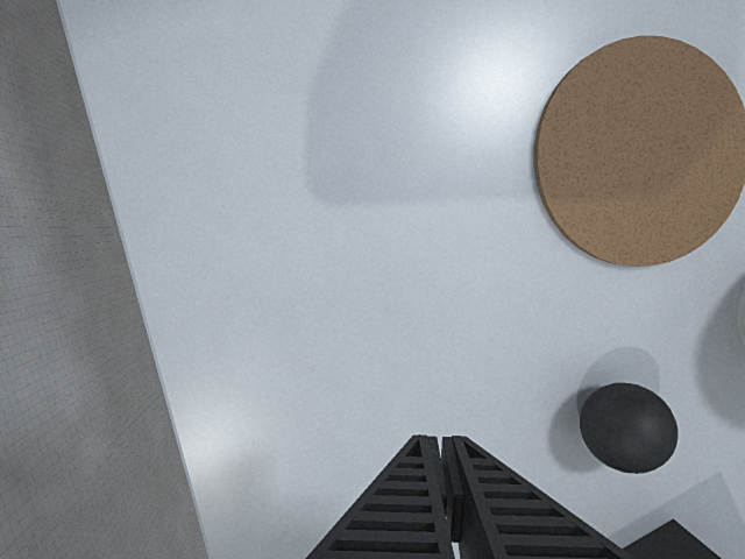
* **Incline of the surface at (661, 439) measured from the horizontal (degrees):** 11
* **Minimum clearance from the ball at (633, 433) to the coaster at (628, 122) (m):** 0.049
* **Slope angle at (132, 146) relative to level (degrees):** 0
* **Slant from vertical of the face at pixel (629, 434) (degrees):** 56
